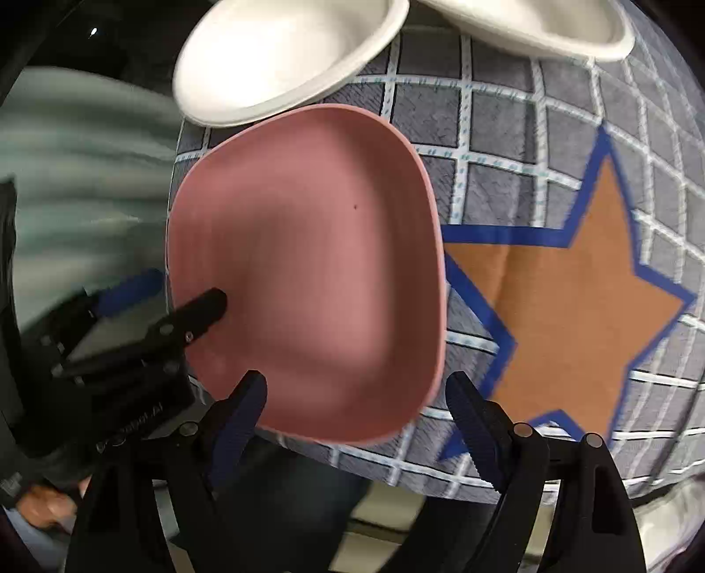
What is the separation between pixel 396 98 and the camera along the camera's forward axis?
0.075 meters

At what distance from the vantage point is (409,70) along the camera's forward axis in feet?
0.237

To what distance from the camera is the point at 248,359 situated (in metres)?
0.092

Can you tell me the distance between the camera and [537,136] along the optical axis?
2.46 inches

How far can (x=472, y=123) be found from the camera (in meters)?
0.069
